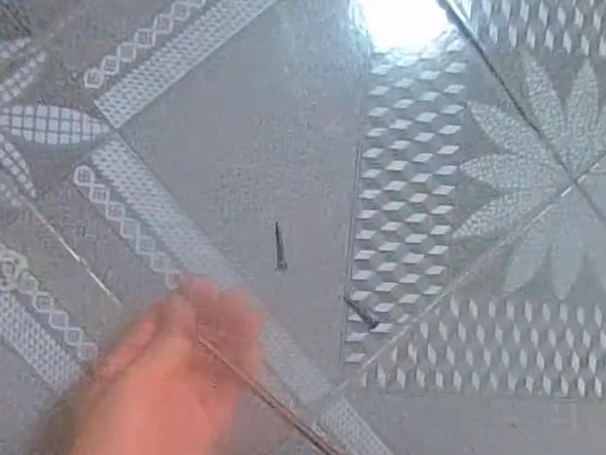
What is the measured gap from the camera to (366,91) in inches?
16.23

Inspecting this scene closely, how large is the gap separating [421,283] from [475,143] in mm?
107

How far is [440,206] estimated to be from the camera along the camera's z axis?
0.424 m

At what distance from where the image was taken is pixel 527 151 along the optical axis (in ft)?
1.423

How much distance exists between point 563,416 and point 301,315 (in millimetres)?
218

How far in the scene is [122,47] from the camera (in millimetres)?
380

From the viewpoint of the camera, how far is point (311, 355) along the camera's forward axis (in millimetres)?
407

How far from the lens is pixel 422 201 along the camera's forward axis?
1.381 ft

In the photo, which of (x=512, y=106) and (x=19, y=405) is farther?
(x=512, y=106)

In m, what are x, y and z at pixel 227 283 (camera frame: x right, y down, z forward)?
(-0.051, 0.038, 0.394)

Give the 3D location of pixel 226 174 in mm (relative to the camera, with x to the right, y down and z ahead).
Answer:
(-52, -36, 396)

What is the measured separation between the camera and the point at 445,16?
1.385 ft

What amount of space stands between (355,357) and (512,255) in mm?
138

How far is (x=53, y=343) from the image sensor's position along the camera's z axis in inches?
14.67

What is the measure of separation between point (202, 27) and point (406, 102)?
149mm

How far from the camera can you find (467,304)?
1.408 feet

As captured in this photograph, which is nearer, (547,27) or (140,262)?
(140,262)

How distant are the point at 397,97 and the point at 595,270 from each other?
0.198 metres

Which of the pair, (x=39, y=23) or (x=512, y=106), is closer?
(x=39, y=23)

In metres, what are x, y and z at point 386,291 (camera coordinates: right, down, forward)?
(0.059, 0.046, 0.419)

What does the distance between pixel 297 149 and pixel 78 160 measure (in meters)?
0.145
